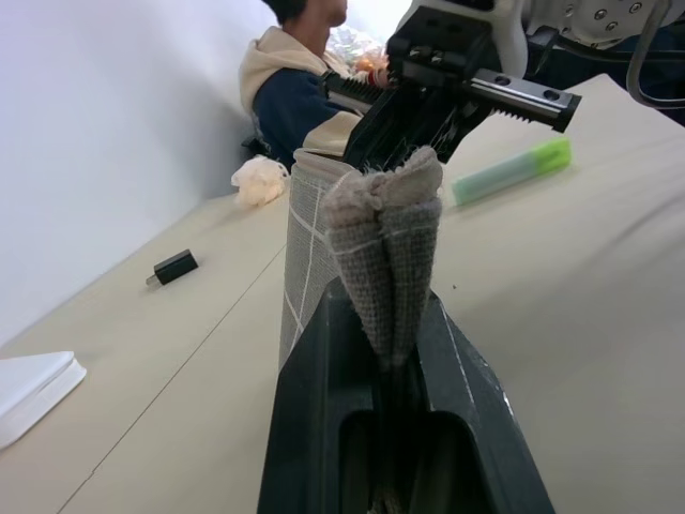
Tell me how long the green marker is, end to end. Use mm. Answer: Around 111 mm long.
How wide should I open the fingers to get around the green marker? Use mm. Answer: 25 mm
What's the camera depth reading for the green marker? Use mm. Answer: About 384 mm from the camera.
